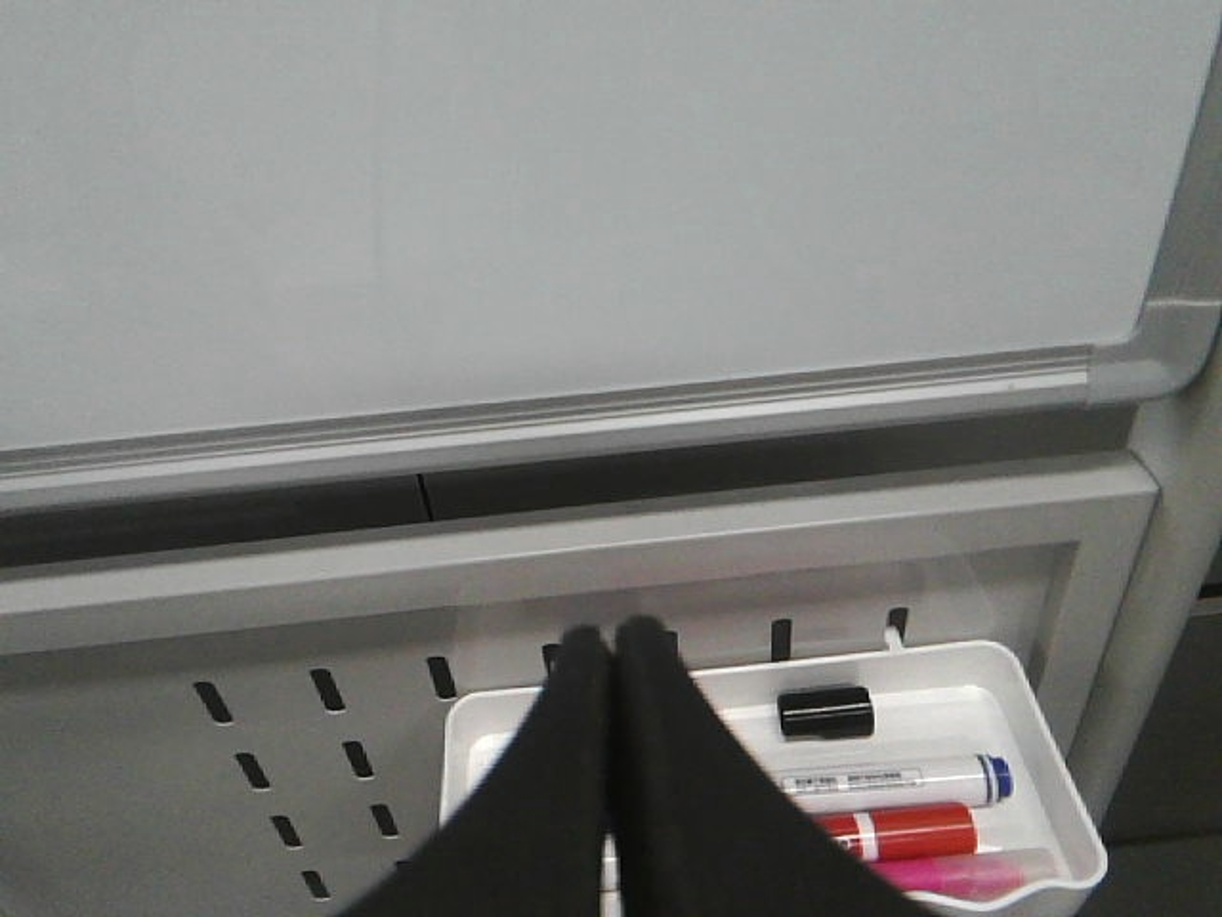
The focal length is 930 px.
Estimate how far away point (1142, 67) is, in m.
0.212
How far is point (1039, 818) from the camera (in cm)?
29.3
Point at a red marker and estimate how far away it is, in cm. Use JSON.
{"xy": [913, 835], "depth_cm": 29.1}
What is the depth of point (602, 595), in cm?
31.2
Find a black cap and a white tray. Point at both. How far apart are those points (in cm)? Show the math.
Black cap: pixel (825, 715), depth ≈ 33.0 cm
White tray: pixel (1041, 755), depth ≈ 30.2 cm
Offset across the image ≈ 6.3 cm
Depth offset = 33.0 - 30.2 = 2.8 cm
Straight-line distance = √(offset across the image² + depth offset²) = √(6.3² + 2.8²) = 6.9 cm
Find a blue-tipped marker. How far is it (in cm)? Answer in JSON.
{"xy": [898, 778], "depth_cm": 30.8}
